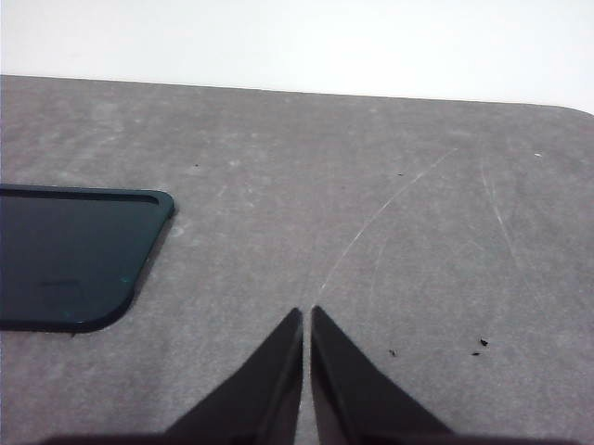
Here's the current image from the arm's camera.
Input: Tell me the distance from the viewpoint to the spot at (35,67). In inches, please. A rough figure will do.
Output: 26 in
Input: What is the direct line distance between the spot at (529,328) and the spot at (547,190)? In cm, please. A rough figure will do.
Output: 23 cm
